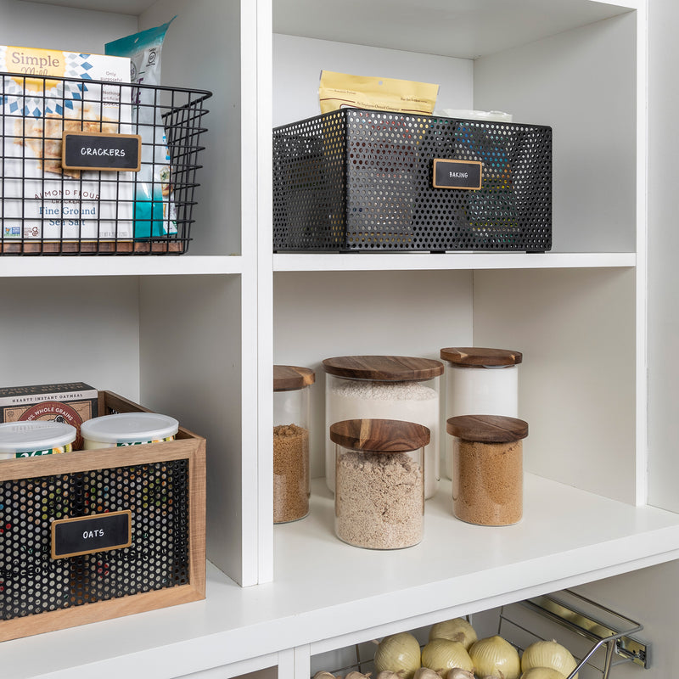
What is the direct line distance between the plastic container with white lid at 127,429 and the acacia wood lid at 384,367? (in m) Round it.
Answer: 0.4 m
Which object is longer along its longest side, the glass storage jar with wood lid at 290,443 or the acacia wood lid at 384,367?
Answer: The glass storage jar with wood lid
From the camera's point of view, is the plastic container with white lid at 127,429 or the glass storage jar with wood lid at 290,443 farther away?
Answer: The glass storage jar with wood lid
